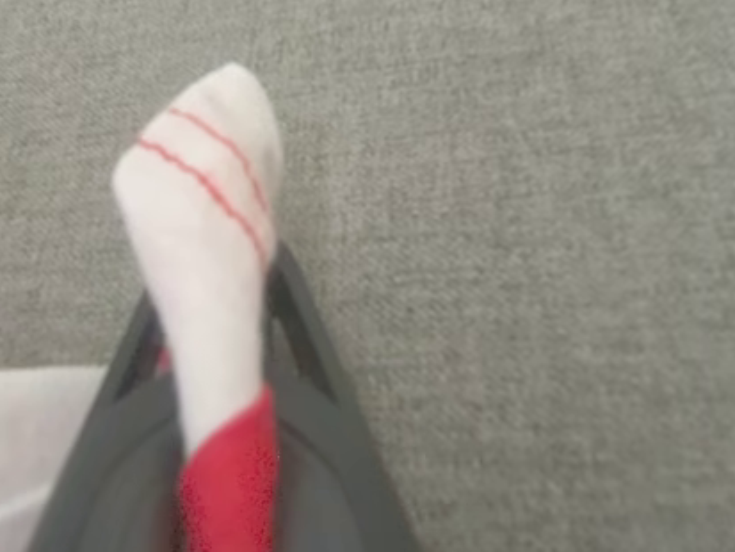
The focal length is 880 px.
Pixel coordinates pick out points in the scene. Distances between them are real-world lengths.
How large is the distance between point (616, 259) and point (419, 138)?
0.03 meters

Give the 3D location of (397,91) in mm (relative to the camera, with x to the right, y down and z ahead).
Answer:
(4, -25, 118)

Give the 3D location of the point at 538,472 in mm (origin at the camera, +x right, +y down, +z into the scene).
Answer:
(15, 18, 85)

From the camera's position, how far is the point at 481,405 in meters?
0.09

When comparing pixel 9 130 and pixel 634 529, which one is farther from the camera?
pixel 9 130

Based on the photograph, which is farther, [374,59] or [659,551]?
[374,59]

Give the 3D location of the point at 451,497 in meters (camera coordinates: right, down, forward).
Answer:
(0.007, 0.020, 0.085)

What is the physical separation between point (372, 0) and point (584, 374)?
70 millimetres

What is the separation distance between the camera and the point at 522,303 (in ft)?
0.32

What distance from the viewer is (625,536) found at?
81 millimetres

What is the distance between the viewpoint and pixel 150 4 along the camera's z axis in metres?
0.14

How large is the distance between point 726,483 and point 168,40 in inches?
3.88

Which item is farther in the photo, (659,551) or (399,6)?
(399,6)

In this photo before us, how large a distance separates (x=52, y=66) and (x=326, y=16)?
0.05 meters

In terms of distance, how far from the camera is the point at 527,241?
10.0 centimetres

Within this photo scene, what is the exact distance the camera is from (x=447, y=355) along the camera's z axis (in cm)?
9.3

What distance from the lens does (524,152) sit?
0.11 m

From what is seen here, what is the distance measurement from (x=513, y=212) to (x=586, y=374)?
2.1 centimetres

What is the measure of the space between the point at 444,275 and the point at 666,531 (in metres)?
0.03

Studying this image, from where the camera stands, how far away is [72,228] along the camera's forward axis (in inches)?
4.36

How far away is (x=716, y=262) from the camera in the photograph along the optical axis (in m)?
0.10
